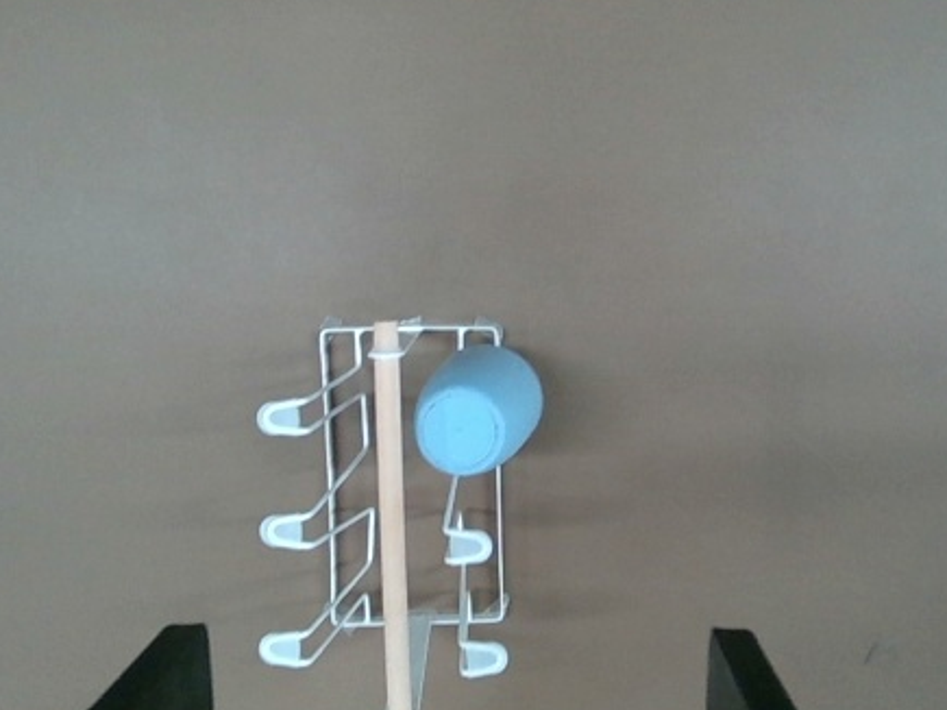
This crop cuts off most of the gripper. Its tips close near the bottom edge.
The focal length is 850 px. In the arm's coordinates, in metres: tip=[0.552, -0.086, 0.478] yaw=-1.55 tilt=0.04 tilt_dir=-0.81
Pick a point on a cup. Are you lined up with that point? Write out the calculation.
Cup: at (475, 406)
Going straight down, the gripper lands at: (477, 437)
Offset right in the picture ≈ 0.000 m
Offset up in the picture ≈ 0.018 m
Picture right, in the arm's axes = (cos(yaw), sin(yaw)) = (cos(-1.55), sin(-1.55)) = (0.021, -1.000)
Picture up, in the arm's axes = (-sin(yaw), cos(yaw)) = (1.000, 0.021)
Move = offset right · picture right + offset up · picture up = 0.000 · (0.021, -1.000) + 0.018 · (1.000, 0.021) = (0.018, 0.000) m
New position = tip + move = (0.552, -0.086) + (0.018, 0.000) = (0.570, -0.086) m
Distance to move = √(0.018² + 0.000²) = 0.018 m
Lined up (within 0.02 m)? 0.018 < 0.02, so yes
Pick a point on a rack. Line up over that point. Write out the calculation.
Rack: at (386, 528)
Going straight down, the gripper lands at: (477, 437)
Offset right in the picture ≈ -0.051 m
Offset up in the picture ≈ -0.048 m
Picture right, in the arm's axes = (cos(yaw), sin(yaw)) = (cos(-1.55), sin(-1.55)) = (0.021, -1.000)
Picture up, in the arm's axes = (-sin(yaw), cos(yaw)) = (1.000, 0.021)
Move = offset right · picture right + offset up · picture up = -0.051 · (0.021, -1.000) + (-0.048) · (1.000, 0.021) = (-0.049, 0.050) m
New position = tip + move = (0.552, -0.086) + (-0.049, 0.050) = (0.503, -0.036) m
Distance to move = √((-0.049)² + 0.050²) = 0.070 m
Lined up before moving (within 0.02 m)? 0.070 ≥ 0.02, so no
